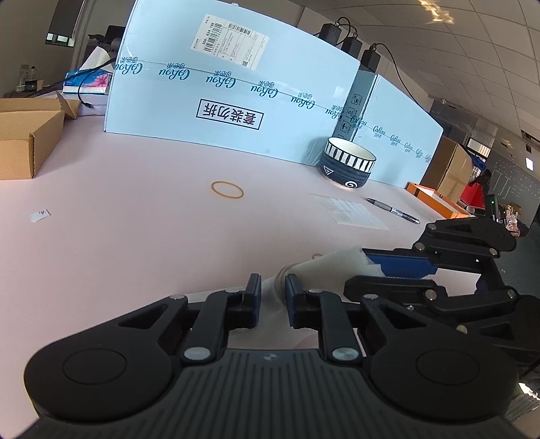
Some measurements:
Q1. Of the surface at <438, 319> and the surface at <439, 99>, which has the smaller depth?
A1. the surface at <438, 319>

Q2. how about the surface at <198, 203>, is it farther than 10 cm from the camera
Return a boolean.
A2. true

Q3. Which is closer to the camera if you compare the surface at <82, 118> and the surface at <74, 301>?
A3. the surface at <74, 301>

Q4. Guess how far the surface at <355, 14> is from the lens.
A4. around 287.1 cm

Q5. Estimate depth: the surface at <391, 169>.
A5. around 72.6 cm

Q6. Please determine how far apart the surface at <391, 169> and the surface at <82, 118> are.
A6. around 86.2 cm

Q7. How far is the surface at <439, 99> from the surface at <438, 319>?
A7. around 728.0 cm

